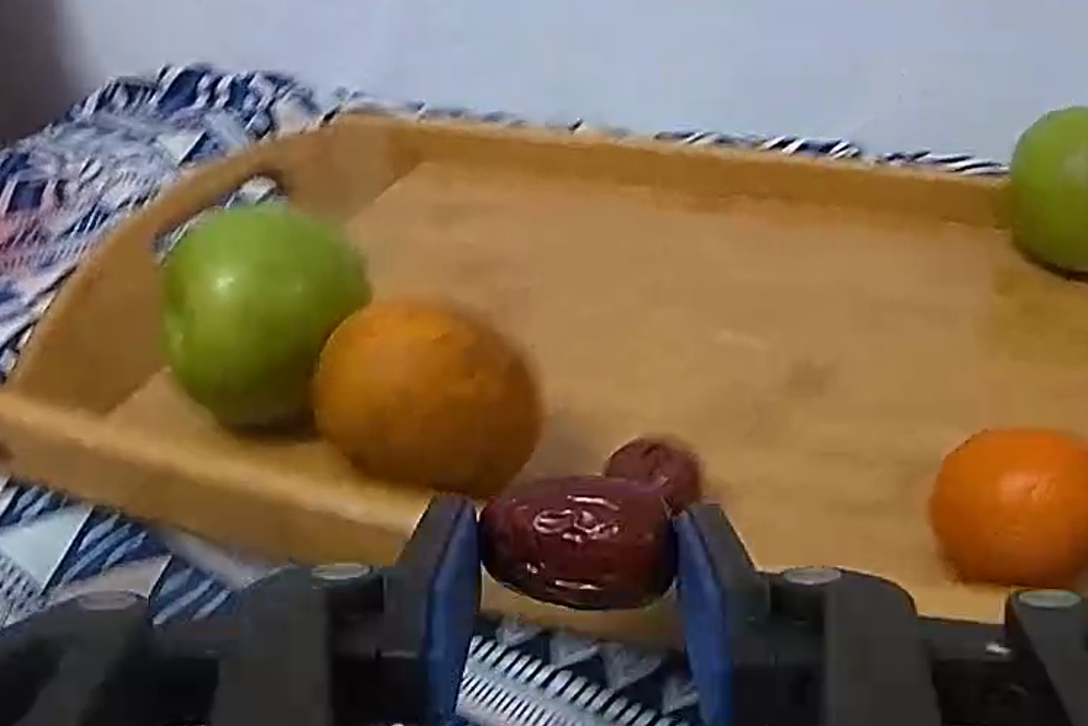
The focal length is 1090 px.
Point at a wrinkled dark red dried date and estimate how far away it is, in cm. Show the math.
Pixel: (578, 537)
Edge pixels: (573, 610), (581, 476)
Size in pixels = sqrt((581 - 573)^2 + (610 - 476)^2) = 134 px
Real size ≈ 1.8 cm
Distance from the camera = focal length * real size / size in pixels = 1090 * 1.8 / 134 = 14.6 cm
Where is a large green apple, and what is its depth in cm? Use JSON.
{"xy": [261, 315], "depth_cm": 25.2}
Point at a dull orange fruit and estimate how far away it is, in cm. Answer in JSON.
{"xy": [426, 398], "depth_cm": 22.4}
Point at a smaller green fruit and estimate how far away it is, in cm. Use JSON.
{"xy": [1084, 191], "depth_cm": 34.1}
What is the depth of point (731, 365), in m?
0.309
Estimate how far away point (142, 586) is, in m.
0.234
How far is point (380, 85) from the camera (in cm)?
65.9
